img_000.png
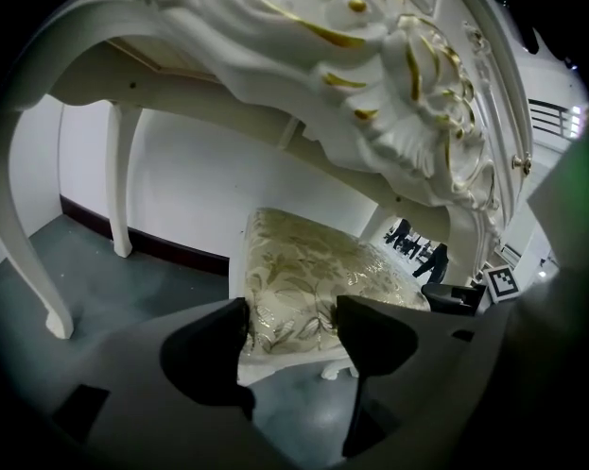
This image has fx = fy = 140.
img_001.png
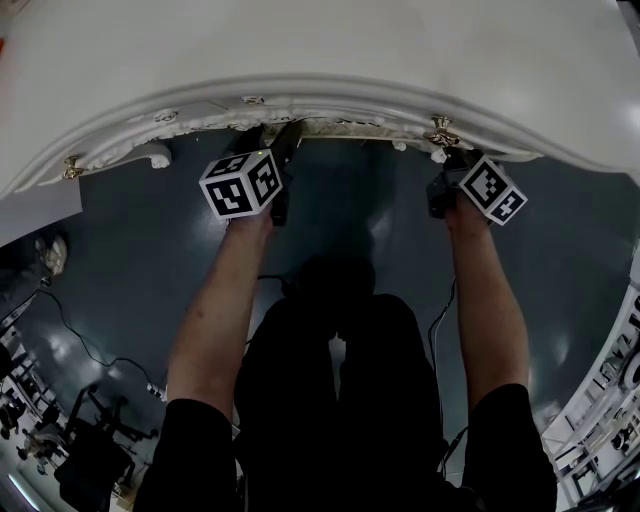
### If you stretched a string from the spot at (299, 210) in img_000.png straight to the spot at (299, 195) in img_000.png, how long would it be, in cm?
5.8 centimeters

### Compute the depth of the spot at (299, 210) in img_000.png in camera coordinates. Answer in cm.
51.9 centimeters

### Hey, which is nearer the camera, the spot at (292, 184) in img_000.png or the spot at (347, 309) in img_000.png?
The spot at (347, 309) in img_000.png

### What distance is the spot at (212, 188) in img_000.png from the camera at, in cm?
40.1 centimeters

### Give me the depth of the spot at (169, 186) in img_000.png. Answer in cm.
35.6 centimeters

